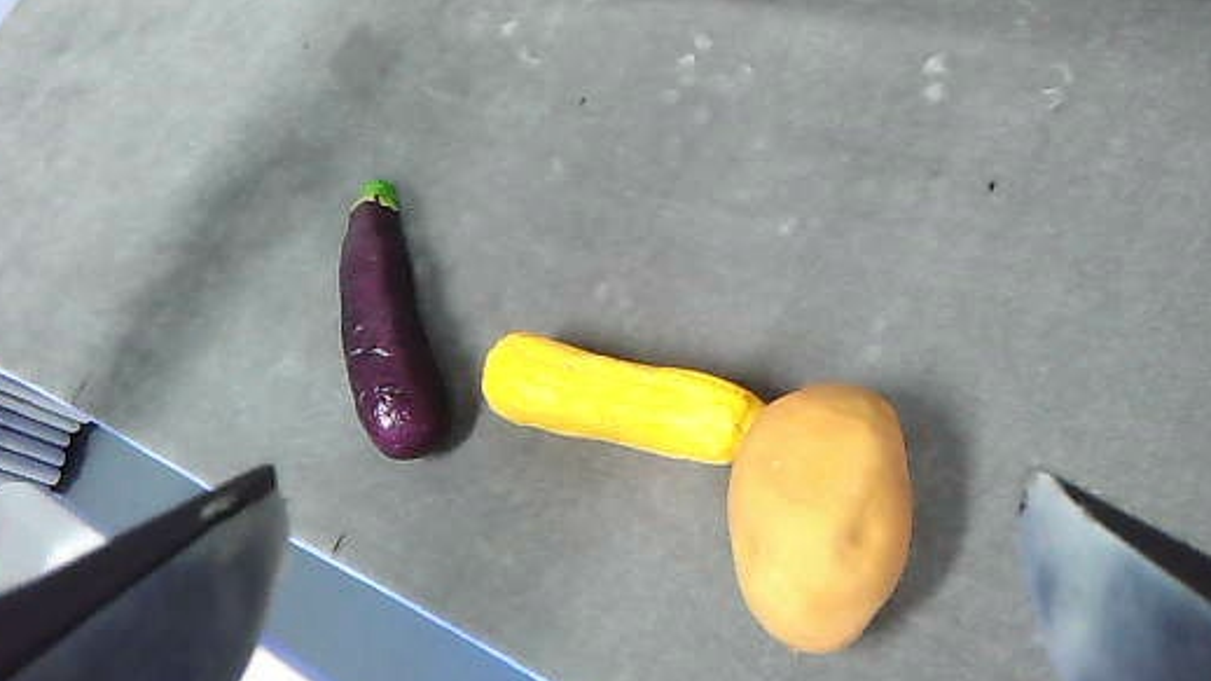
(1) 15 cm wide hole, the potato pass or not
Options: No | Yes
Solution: Yes
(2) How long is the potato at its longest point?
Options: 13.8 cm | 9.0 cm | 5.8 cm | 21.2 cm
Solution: 9.0 cm
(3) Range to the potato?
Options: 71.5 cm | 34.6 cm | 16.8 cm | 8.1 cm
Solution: 34.6 cm
